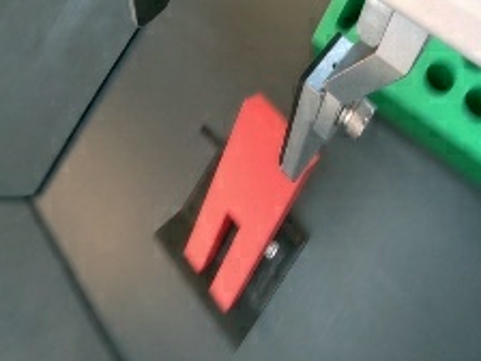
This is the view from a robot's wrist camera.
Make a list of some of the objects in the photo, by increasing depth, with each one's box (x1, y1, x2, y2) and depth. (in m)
red plastic part: [185, 95, 318, 312]; 0.279 m
black base plate: [157, 153, 307, 346]; 0.363 m

